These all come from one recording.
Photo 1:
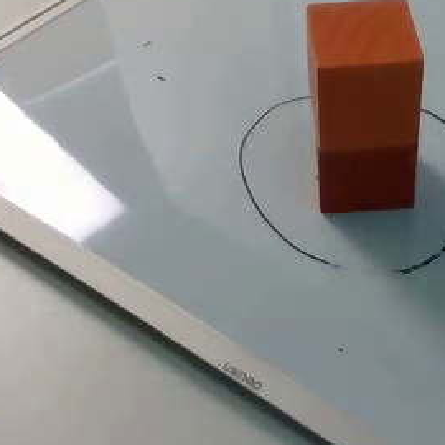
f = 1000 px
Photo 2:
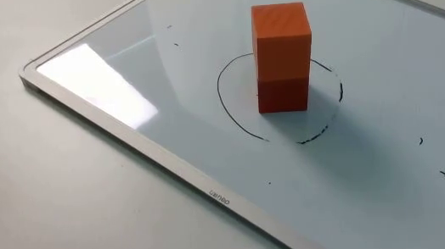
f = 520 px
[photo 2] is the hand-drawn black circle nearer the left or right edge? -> right
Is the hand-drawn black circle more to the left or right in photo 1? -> right
